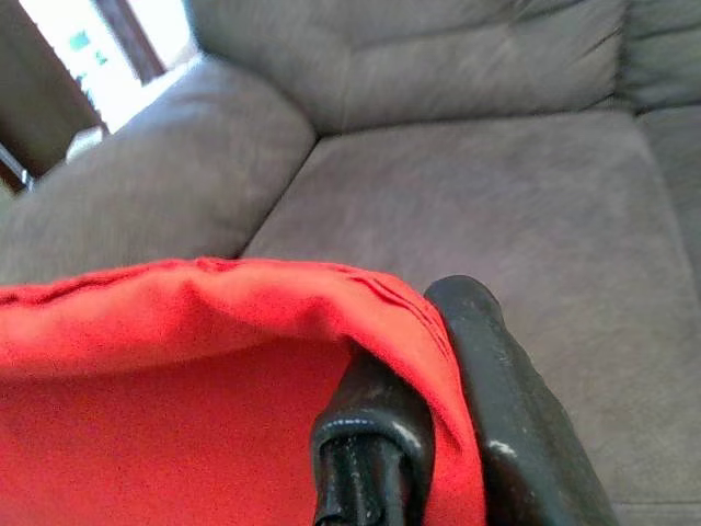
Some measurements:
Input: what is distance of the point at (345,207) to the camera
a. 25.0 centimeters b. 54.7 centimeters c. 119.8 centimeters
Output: b. 54.7 centimeters
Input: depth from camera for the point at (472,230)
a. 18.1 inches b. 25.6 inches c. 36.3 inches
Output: a. 18.1 inches
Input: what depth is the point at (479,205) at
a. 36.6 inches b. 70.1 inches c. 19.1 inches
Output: c. 19.1 inches
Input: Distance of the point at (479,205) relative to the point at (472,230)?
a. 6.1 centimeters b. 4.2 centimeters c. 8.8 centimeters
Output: b. 4.2 centimeters
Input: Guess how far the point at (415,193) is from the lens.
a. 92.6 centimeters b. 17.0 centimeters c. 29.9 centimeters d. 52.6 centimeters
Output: d. 52.6 centimeters
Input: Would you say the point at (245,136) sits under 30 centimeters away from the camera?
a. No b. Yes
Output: a. No
